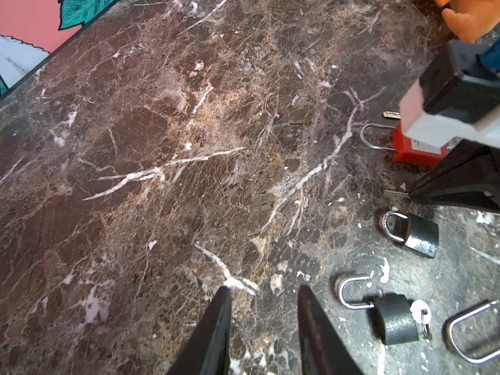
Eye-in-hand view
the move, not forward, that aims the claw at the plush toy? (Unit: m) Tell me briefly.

Approximately 0.288m to the right and 0.144m up.

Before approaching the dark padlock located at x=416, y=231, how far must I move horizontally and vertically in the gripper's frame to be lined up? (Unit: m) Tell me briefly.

It's 0.148m to the right and 0.053m down.

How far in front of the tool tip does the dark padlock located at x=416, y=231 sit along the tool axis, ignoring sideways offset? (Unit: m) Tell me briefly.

It's 0.098m.

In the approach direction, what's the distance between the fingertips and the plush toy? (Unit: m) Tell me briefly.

Looks like 0.283m.

